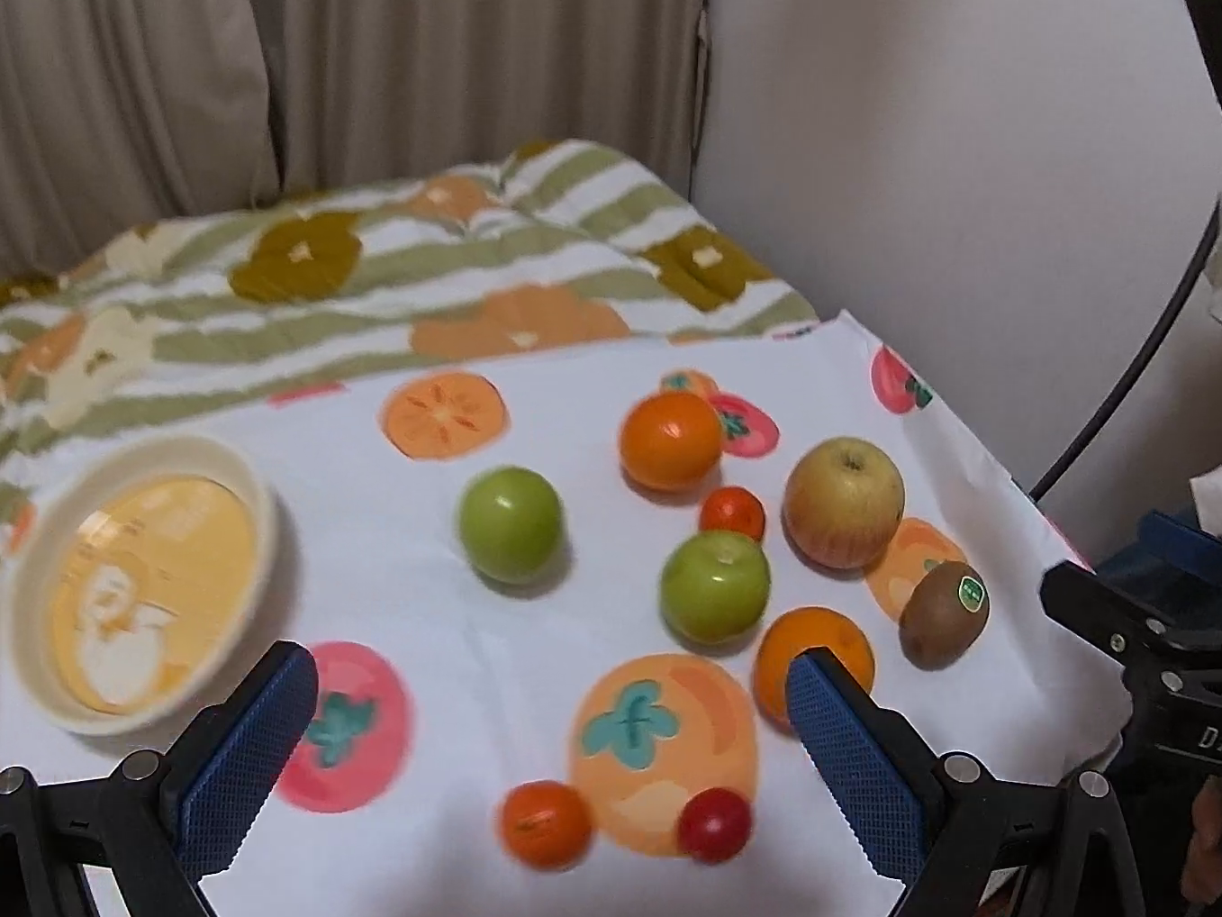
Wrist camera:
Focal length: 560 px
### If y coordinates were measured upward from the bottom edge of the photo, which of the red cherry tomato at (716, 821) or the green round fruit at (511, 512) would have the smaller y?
the red cherry tomato

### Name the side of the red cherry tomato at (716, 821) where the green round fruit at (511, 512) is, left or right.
left

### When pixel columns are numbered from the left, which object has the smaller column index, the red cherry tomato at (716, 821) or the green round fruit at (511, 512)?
the green round fruit

